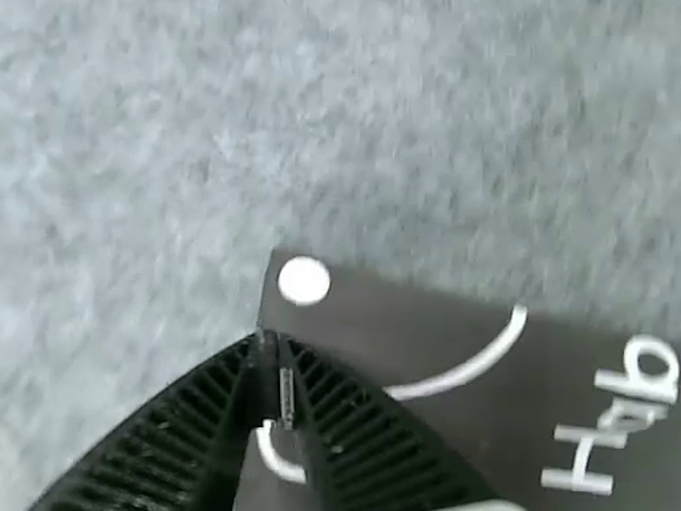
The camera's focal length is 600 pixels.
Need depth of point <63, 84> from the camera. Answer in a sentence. I'd estimate 13.2 centimetres.
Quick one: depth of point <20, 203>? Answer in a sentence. I'd estimate 13.4 centimetres.
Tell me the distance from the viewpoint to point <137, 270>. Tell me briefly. About 14.1 centimetres.
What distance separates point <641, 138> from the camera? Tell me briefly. Estimated at 15.7 centimetres.
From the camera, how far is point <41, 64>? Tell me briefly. About 13.1 centimetres.
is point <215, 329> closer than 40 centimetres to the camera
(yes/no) Yes.
